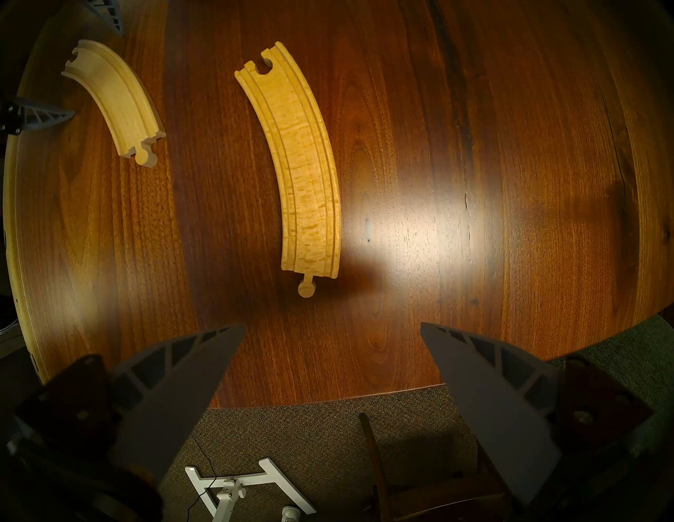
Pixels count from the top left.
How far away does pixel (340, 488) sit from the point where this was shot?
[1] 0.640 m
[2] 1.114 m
2
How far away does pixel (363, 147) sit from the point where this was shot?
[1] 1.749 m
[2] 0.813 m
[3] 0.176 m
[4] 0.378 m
3
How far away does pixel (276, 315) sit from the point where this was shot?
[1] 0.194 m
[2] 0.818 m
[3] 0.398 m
1
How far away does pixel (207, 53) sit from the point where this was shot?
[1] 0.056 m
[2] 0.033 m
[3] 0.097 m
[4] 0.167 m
4
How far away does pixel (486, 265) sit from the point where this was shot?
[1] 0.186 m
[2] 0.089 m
1
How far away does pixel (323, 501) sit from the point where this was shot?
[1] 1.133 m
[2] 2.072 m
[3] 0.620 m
1
